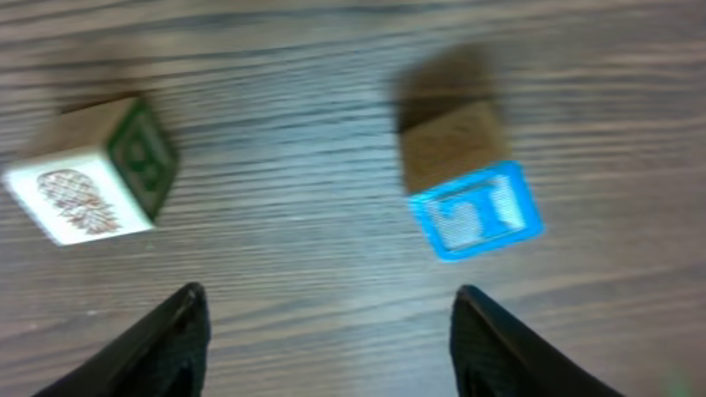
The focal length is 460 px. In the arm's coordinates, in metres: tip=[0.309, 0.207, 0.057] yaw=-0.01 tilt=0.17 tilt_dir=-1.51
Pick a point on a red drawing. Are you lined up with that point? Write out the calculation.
Red drawing: at (68, 187)
Where the gripper would land: (326, 138)
Offset right in the picture ≈ -0.069 m
Offset up in the picture ≈ 0.004 m
Picture right, in the arm's axes = (cos(yaw), sin(yaw)) = (cos(-0.01), sin(-0.01)) = (1.000, -0.010)
Picture up, in the arm's axes = (-sin(yaw), cos(yaw)) = (0.010, 1.000)
Move = offset right · picture right + offset up · picture up = -0.069 · (1.000, -0.010) + 0.004 · (0.010, 1.000) = (-0.069, 0.005) m
Goal = tip + move = (0.309, 0.207) + (-0.069, 0.005) = (0.240, 0.212) m
Distance to move = √((-0.069)² + 0.005²) = 0.069 m
Lined up (within 0.02 m)? 0.069 ≥ 0.02, so no
